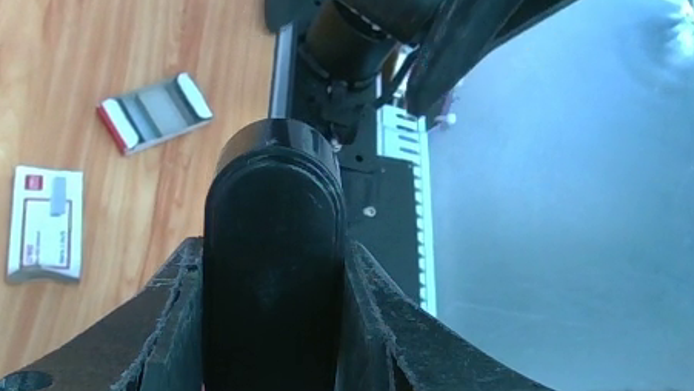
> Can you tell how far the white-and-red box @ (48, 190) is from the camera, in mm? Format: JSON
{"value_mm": 388}
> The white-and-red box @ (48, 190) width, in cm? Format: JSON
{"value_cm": 3.8}
